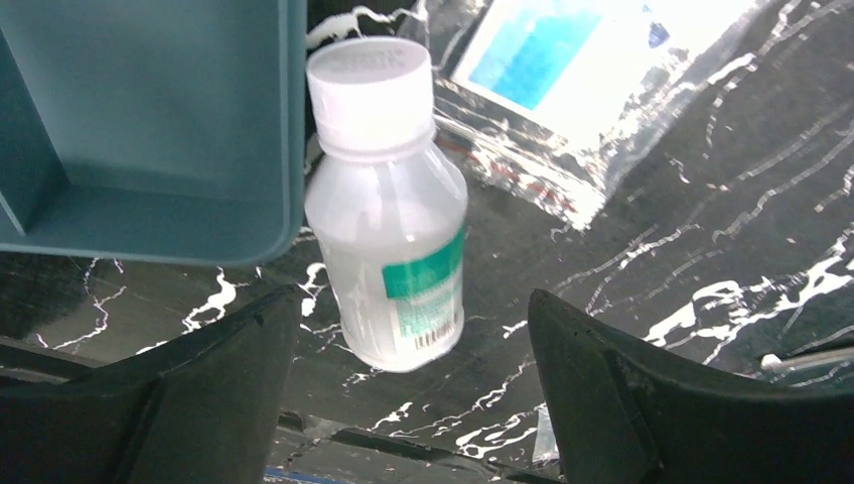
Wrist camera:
Tell me how much farther the gripper must advance to line up with the grey-blue divided plastic tray at x=152, y=86. Report lengths in centimeters.
Answer: 2.9
whats the distance to the green label at x=410, y=277 from the gripper fingers
Report lengths in centimeters.
Answer: 3.3
Does the grey-blue divided plastic tray at x=152, y=86 lie left or right of the jaws?
Answer: left
